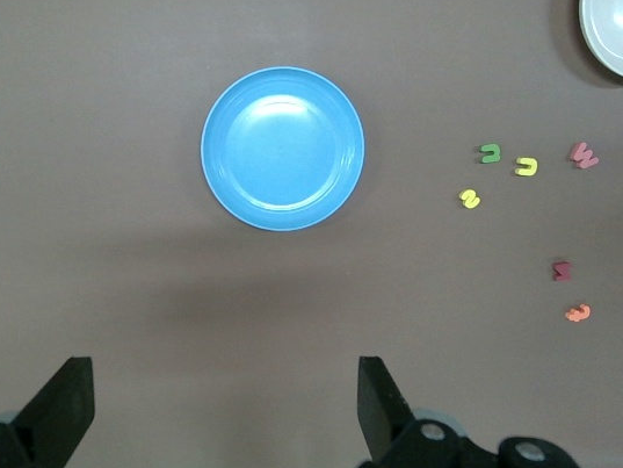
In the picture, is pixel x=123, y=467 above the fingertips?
no
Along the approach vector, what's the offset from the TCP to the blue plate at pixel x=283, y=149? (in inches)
~16.0 in
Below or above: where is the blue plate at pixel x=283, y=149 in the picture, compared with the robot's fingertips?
above
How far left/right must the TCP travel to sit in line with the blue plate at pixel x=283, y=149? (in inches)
1.8 in right
